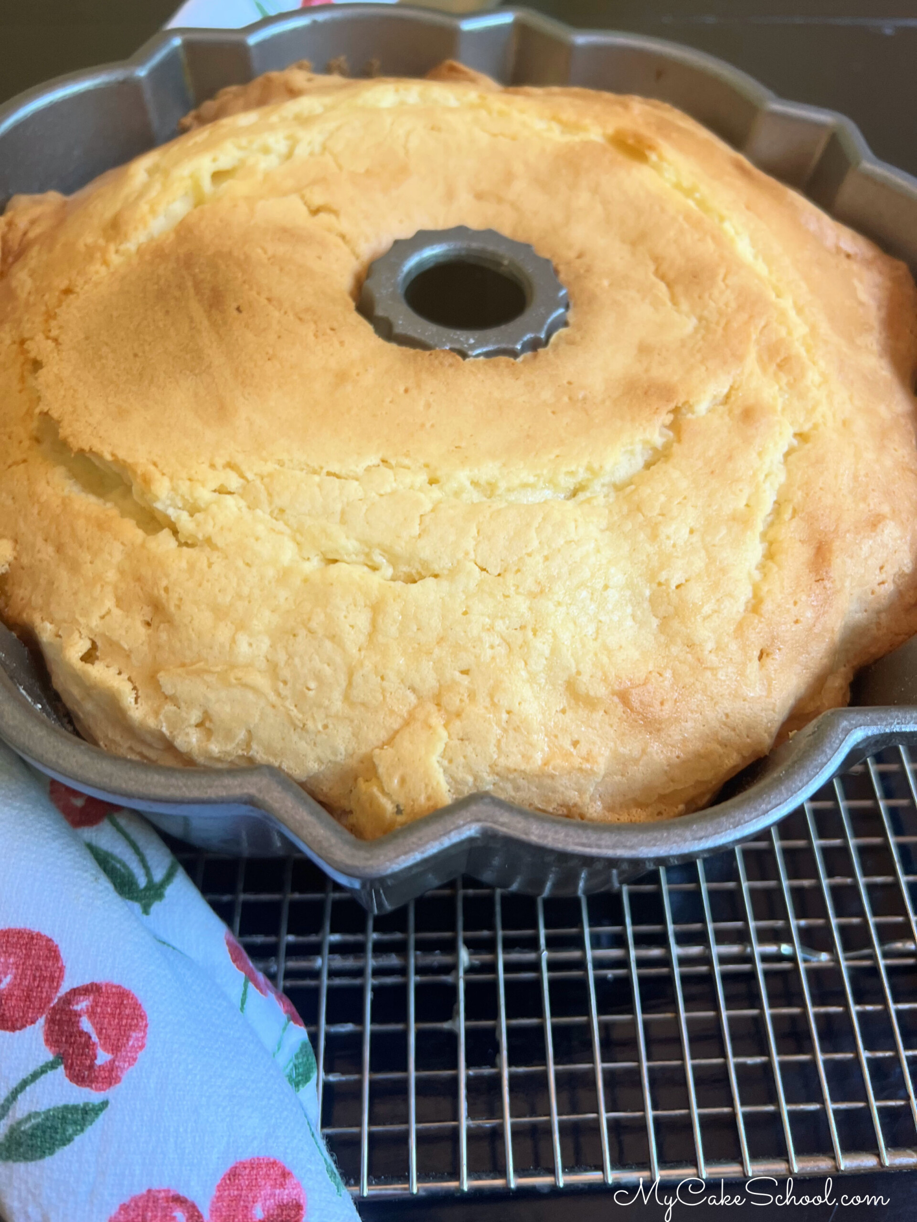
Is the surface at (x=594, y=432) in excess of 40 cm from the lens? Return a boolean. False
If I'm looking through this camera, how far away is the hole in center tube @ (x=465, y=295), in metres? I'd say 0.343 m.
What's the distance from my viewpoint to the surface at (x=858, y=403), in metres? It's roughly 0.326 m from the lens.
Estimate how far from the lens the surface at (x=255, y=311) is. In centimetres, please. It's 31.2 cm away.
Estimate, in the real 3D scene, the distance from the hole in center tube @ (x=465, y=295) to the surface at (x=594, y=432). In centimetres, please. 6.5 cm
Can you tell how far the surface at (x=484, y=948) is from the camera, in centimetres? Approximately 31.6 cm.
